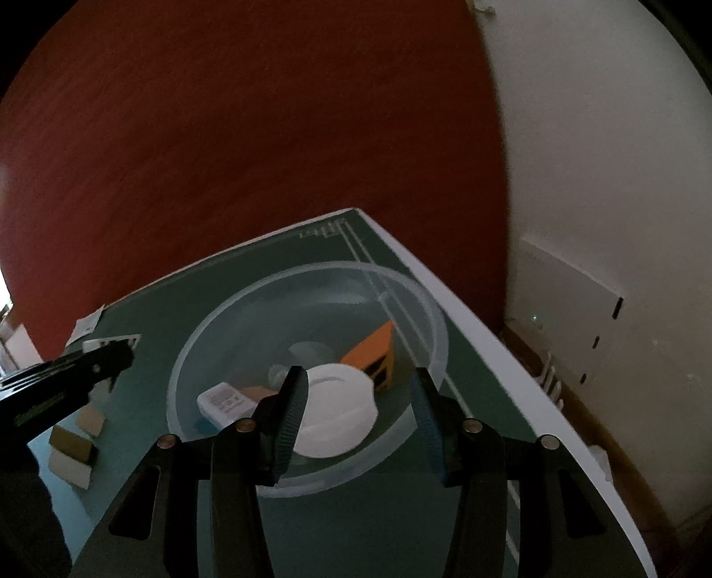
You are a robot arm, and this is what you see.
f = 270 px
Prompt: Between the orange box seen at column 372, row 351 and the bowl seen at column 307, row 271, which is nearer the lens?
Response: orange box

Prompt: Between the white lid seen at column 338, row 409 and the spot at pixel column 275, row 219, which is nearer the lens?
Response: white lid seen at column 338, row 409

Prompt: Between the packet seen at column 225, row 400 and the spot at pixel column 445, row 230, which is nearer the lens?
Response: packet seen at column 225, row 400

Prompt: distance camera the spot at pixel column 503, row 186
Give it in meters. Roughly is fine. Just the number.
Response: 0.64

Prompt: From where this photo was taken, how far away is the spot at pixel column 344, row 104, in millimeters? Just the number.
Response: 450

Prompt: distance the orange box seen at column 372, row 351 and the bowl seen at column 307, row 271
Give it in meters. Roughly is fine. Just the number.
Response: 0.13

